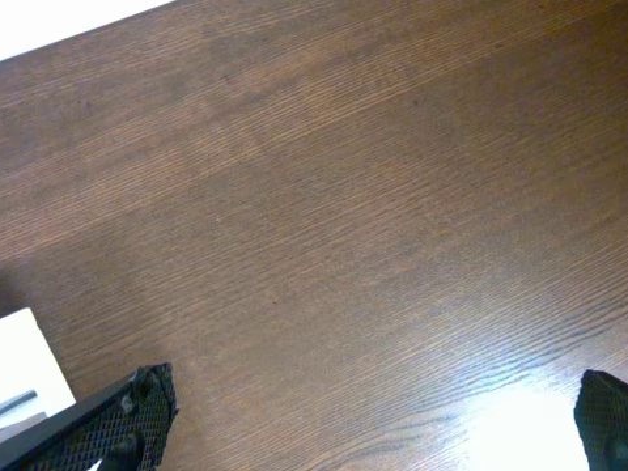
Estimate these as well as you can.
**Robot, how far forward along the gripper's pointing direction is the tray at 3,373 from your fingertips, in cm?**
16.6 cm

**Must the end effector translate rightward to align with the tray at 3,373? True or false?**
false

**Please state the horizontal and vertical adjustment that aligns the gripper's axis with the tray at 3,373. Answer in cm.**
left 27.3 cm, down 15.2 cm

